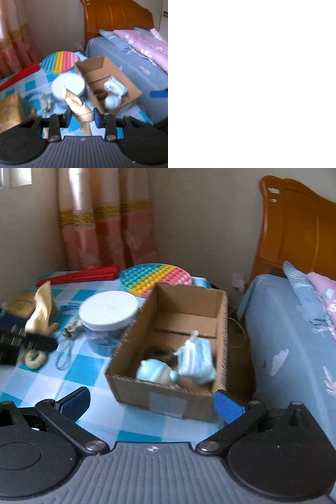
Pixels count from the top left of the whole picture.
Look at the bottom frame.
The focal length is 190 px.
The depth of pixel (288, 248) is 85.0 centimetres.
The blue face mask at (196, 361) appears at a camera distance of 25.2 centimetres.
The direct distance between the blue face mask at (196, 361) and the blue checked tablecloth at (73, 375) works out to 19.3 centimetres.
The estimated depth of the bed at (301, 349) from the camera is 52.8 centimetres.
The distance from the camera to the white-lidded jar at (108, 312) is 28.9 centimetres.
